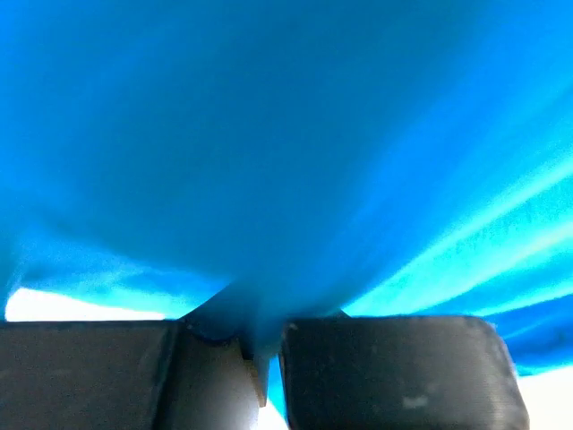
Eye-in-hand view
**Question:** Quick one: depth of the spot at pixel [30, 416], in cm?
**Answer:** ~2.9 cm.

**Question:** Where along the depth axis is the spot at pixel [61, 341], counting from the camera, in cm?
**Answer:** ~3.2 cm.

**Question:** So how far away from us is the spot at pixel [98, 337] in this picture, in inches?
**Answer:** ~1.3 in.

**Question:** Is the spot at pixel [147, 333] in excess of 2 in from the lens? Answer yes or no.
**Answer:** No.

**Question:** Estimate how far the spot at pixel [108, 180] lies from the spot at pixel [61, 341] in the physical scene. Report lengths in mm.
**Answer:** ~83 mm.

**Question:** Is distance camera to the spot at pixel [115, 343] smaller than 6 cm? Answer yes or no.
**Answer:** Yes.

